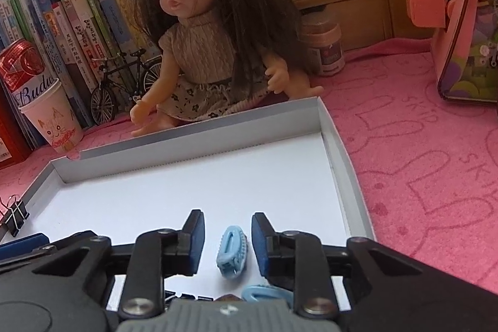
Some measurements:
Prompt: Tell me how far it is between the black binder clip at pixel (12, 213) and the doll at pixel (209, 45). (in cm)
Response: 27.6

Prompt: Work out how far the shallow white tray at pixel (346, 165) is from the light blue hair clip at pixel (232, 250). (in cm)
Response: 8.4

Prompt: Jaw opening for the light blue hair clip at pixel (232, 250), in cm?
Response: 1.7

